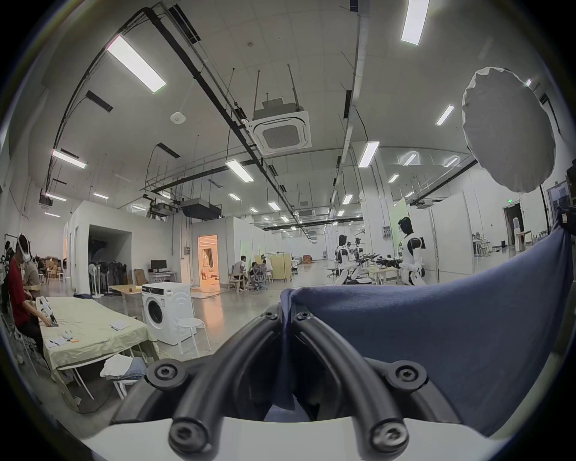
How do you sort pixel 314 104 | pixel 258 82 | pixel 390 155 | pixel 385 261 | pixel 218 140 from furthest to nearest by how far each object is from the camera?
pixel 390 155
pixel 218 140
pixel 314 104
pixel 258 82
pixel 385 261

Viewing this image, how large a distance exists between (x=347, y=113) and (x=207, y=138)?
4.67 metres

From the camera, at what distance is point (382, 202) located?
5552 millimetres

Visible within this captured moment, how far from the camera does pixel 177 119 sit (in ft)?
6.28

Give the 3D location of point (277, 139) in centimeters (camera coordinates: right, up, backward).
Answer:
(-20.3, 170.4, -286.7)

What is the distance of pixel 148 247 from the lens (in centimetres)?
534.7

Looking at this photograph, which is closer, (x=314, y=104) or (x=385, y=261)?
(x=385, y=261)

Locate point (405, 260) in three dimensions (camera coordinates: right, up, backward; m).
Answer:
(1.738, -0.440, -2.116)

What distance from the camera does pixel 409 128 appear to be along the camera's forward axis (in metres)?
4.55

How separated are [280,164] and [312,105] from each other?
135.51 inches

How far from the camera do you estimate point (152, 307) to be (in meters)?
1.77

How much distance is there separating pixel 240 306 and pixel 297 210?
18.348ft

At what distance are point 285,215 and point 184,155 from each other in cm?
535.5

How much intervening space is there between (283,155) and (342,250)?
4944 mm

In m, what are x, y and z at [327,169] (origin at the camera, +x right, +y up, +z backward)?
(1.807, 2.845, -7.420)

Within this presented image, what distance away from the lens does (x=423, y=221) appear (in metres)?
2.84

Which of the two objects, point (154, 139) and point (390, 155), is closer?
point (154, 139)

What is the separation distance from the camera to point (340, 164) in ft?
18.97

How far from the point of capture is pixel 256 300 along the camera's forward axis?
191.62 inches

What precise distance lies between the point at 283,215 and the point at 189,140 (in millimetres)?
5330

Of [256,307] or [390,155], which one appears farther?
[390,155]

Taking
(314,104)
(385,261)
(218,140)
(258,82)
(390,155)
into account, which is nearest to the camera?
(385,261)

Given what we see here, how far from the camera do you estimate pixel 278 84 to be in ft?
10.79
